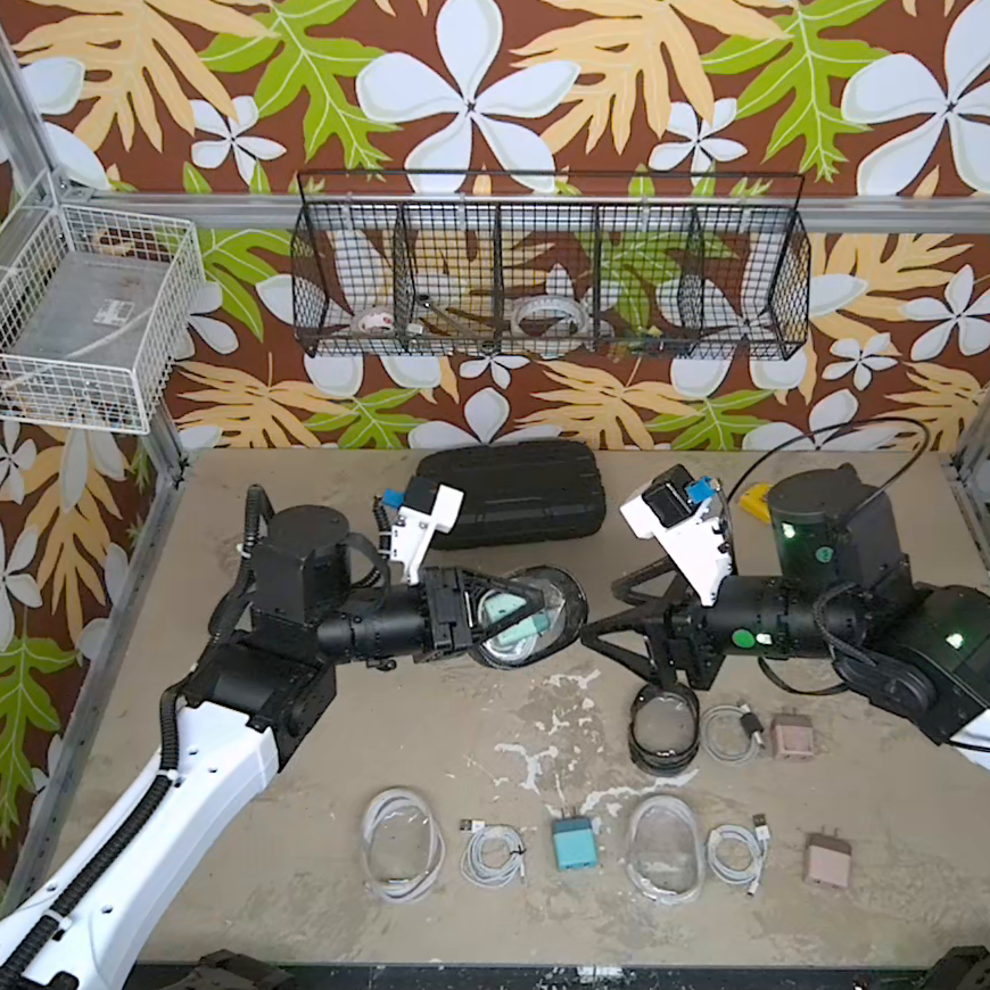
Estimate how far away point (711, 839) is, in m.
0.875
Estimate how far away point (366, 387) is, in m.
1.185
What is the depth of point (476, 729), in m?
0.964
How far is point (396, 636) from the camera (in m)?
0.634
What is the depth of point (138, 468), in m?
1.194
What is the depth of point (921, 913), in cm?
83.9
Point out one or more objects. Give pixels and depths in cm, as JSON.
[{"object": "pink charger", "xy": [828, 856], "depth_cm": 85.5}, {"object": "white wire basket", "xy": [82, 318], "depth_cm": 87.0}, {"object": "teal charger", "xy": [575, 840], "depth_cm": 86.4}]
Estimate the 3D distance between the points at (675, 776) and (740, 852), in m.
0.102
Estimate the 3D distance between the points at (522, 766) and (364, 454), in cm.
55.4
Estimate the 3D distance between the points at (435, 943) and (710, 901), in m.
0.280
